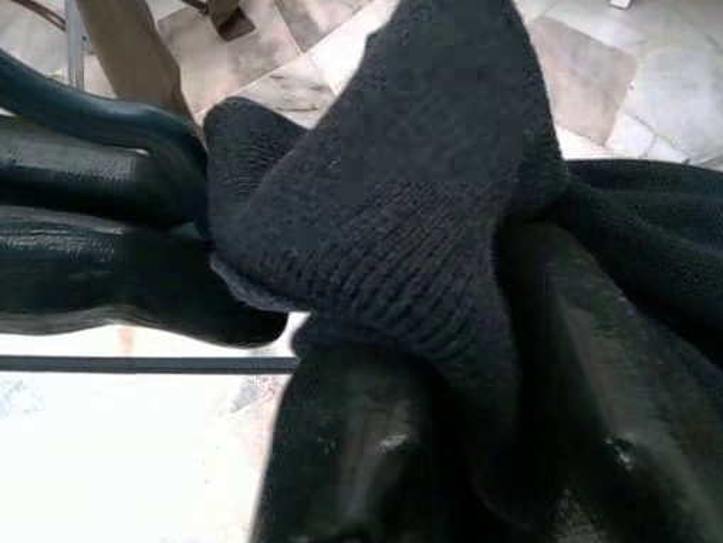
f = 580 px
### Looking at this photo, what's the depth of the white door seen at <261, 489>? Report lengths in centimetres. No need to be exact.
I can't answer that: there isn't a white door in the photo.

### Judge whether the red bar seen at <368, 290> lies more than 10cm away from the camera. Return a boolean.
There isn't a red bar in this view.

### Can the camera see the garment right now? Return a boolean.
true

